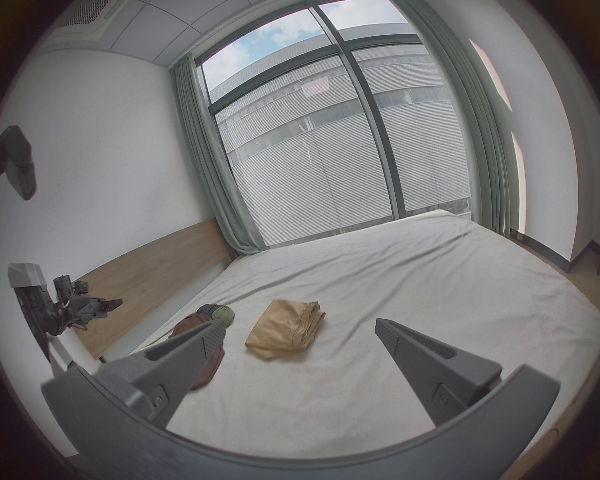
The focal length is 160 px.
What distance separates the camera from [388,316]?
43.2 centimetres

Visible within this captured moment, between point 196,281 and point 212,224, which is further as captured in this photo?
point 212,224

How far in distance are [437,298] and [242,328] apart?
72.8cm

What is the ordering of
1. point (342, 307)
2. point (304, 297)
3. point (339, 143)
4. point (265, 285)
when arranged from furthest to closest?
point (339, 143) → point (265, 285) → point (304, 297) → point (342, 307)

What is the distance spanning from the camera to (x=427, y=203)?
1103 millimetres

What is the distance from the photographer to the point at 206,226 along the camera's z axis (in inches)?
54.21

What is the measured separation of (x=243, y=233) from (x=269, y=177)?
23.18 inches

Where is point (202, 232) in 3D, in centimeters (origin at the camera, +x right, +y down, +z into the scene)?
(-86.9, -6.8, 132.2)

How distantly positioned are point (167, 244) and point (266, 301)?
0.889m

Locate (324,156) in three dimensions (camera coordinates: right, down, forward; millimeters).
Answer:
(219, -721, 1290)

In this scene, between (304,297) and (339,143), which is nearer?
(304,297)

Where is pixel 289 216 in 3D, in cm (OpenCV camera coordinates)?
(-9.3, -22.6, 152.8)

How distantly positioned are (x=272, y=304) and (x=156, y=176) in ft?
4.471

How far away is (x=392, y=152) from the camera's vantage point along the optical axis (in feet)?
3.441

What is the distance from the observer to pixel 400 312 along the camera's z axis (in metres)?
0.423

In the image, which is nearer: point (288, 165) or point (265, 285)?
point (265, 285)

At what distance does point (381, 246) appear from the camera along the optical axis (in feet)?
2.880

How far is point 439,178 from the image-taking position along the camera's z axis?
1.008m

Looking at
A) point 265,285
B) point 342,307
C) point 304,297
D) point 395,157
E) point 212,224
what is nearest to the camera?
point 342,307

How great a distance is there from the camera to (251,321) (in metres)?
0.633

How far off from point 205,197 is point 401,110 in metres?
1.925

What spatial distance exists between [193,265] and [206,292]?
0.936ft

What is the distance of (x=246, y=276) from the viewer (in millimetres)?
1108
